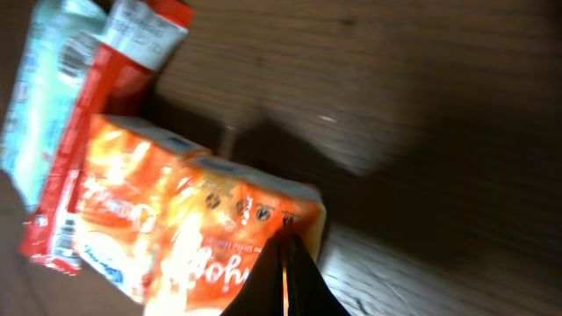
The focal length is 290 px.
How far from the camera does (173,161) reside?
110 millimetres

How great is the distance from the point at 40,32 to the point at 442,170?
20.5cm

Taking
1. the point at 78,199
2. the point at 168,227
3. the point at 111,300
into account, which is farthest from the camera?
the point at 111,300

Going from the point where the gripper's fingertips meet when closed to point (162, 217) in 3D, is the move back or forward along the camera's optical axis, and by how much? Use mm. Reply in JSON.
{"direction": "forward", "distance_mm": 19}

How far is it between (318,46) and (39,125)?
0.503ft

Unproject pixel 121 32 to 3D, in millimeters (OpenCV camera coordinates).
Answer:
(-70, -56, 127)

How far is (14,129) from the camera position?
16.4 centimetres

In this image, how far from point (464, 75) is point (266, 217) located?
0.251 feet

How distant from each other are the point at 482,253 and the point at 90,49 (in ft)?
0.601

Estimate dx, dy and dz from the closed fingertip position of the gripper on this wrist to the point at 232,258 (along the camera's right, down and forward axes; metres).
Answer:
(-0.016, 0.000, 0.002)

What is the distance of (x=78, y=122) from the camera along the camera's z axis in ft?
0.436

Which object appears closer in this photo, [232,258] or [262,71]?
[232,258]

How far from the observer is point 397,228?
0.100 metres

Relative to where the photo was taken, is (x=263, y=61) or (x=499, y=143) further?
(x=263, y=61)

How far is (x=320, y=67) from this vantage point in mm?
108

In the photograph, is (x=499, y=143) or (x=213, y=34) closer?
(x=499, y=143)

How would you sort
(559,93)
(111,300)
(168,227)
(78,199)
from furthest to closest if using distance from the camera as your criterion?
(111,300) → (78,199) → (168,227) → (559,93)

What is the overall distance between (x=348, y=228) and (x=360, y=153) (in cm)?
2.9

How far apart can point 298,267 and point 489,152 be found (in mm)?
69

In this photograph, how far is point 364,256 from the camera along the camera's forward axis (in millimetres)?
106

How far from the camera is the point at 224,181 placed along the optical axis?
9.8 centimetres

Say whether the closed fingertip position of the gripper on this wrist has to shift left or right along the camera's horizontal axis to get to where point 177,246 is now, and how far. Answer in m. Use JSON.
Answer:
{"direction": "left", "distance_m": 0.038}

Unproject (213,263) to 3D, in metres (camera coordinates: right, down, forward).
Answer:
(-0.023, 0.038, 0.100)

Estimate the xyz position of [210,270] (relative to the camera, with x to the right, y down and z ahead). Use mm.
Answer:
(-24, 40, 101)

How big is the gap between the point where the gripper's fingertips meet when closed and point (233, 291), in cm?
1.9

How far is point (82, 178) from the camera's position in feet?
0.444

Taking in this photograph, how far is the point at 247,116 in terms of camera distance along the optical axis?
0.123 meters
